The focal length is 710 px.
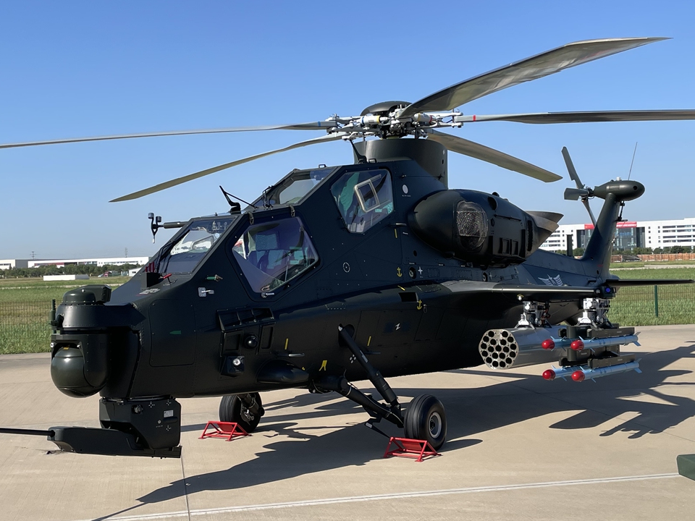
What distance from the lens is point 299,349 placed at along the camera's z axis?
24.7 feet

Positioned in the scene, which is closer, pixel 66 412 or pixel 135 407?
pixel 135 407

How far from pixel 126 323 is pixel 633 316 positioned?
2163 centimetres

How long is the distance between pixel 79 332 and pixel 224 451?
2.91m

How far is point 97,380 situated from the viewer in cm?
608

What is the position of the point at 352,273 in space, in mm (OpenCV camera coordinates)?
(62, 146, 8188)

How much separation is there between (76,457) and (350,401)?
4.65 meters

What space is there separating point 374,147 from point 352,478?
15.0 feet

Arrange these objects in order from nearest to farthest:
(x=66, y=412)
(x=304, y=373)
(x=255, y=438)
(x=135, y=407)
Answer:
(x=135, y=407)
(x=304, y=373)
(x=255, y=438)
(x=66, y=412)

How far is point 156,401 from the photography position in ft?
21.1

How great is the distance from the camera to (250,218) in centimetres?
737

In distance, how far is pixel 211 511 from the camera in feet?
19.7

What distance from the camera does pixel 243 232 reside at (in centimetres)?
732

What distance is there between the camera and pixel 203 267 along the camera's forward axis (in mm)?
6882

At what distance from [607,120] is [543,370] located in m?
7.34

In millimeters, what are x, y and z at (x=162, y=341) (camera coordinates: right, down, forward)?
(-1677, 738, 6413)

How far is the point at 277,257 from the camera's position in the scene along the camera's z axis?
24.8ft

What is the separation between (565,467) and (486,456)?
87cm

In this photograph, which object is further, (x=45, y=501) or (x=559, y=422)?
(x=559, y=422)

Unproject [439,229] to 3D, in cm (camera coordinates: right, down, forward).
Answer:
(119, -40, 911)

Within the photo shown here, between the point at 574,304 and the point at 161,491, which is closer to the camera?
the point at 161,491

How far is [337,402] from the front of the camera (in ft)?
37.7

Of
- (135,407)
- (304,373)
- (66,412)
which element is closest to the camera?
(135,407)
